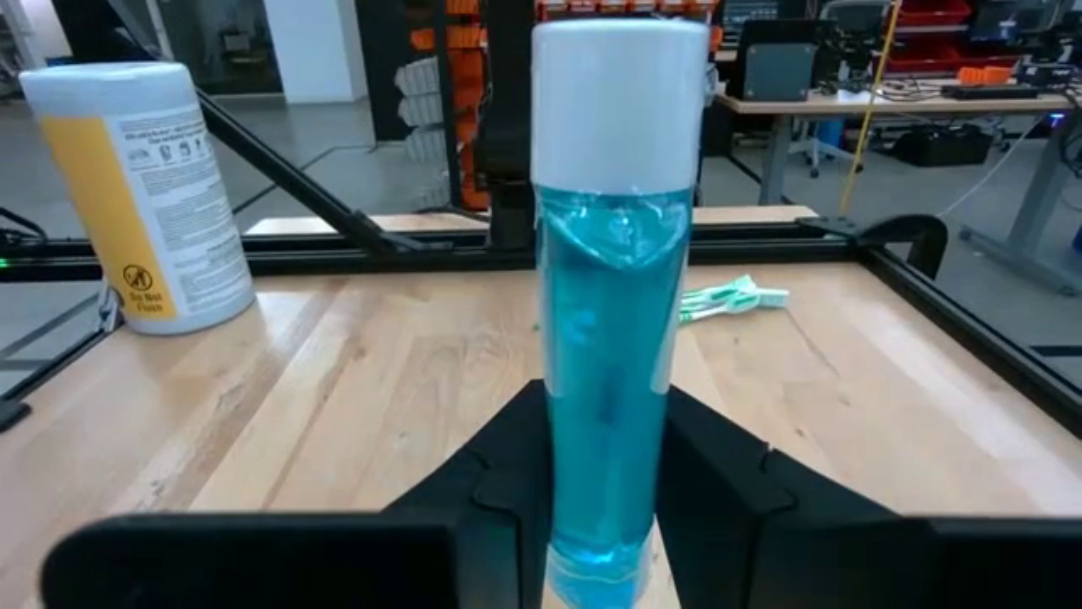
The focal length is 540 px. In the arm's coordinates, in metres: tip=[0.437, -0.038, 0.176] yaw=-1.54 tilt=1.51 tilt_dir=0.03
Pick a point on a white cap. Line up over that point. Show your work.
White cap: pixel (619, 107)
Where the gripper would land: below the picture
Gap right in the picture: about 0.000 m
Gap up in the picture: about -0.021 m (as if seen from straight overhead; perspective puts the point's pixel above the landing spot)
Picture right, in the arm's axes = (cos(yaw), sin(yaw)) = (cos(-1.54), sin(-1.54)) = (0.031, -1.000)
Picture up, in the arm's axes = (-sin(yaw), cos(yaw)) = (1.000, 0.031)
Move = gap right * picture right + gap up * picture up = 0.000 * (0.031, -1.000) + (-0.021) * (1.000, 0.031) = (-0.021, -0.001) m
New position = tip + move = (0.437, -0.038) + (-0.021, -0.001) = (0.416, -0.039) m
Length of the move = sqrt((-0.021)^2 + (-0.001)^2) = 0.021 m
Lined up to begin with (within 0.02 m)? 0.021 >= 0.02, so no
